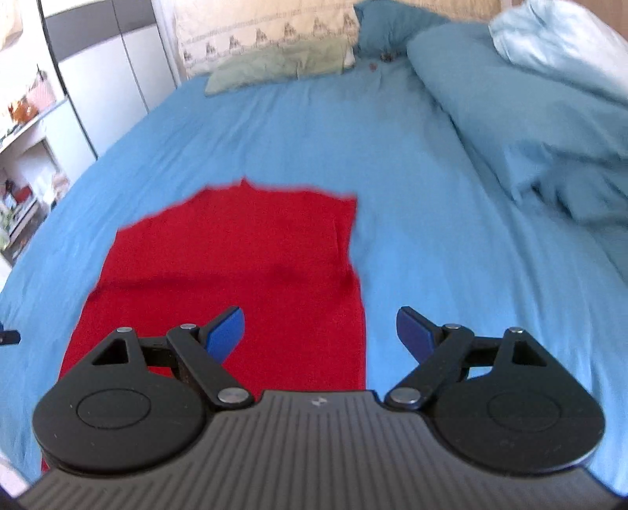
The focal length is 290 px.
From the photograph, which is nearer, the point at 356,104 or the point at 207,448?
the point at 207,448

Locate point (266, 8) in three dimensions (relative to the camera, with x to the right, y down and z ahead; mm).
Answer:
(-261, -1199, 1046)

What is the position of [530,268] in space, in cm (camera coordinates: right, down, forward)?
(27.9, 2.2, 31.2)

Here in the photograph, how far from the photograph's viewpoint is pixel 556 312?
0.861 feet

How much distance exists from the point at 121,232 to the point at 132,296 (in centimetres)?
21.2

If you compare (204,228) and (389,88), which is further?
(389,88)

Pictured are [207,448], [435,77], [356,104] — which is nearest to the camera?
[207,448]

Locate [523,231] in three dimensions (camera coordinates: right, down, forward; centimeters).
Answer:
(29.3, -2.8, 34.4)

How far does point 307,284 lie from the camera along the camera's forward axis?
0.359 metres

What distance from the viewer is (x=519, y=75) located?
1.222 feet

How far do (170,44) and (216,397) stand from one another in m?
1.953

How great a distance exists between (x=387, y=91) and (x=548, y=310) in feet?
2.781

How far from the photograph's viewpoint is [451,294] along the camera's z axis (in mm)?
317

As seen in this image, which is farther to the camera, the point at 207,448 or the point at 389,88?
the point at 389,88

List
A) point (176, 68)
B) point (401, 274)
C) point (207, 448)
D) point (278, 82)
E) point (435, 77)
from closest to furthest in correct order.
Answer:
point (207, 448) → point (401, 274) → point (435, 77) → point (278, 82) → point (176, 68)

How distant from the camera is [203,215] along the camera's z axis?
0.494 meters

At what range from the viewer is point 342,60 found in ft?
3.151

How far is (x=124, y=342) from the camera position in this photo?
0.073m

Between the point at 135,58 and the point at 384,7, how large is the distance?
130.0 centimetres

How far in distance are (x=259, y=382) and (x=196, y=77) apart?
164.3cm

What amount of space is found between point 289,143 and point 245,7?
1089 mm

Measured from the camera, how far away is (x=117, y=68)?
973mm

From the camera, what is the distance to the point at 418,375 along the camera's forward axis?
6.5 centimetres
